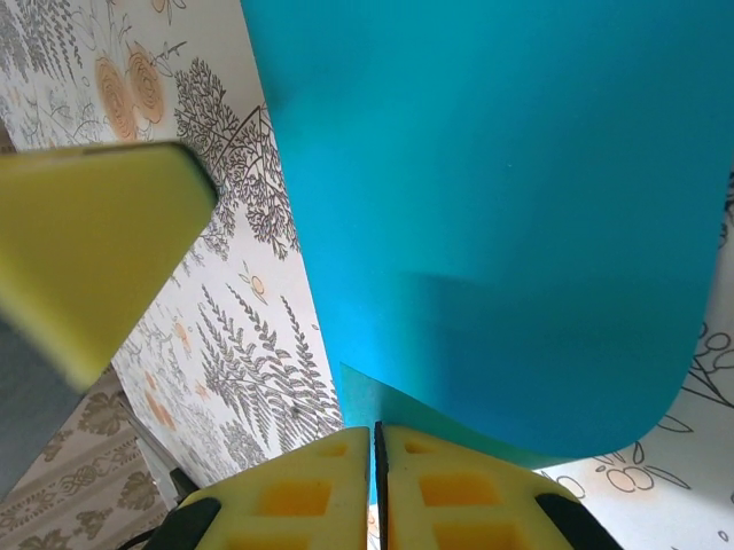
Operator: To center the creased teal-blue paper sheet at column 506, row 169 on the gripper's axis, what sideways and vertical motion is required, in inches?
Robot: Shift 0.9 inches right and 2.2 inches up.
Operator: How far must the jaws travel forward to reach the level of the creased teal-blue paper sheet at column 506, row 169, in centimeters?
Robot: Approximately 0.8 centimeters.
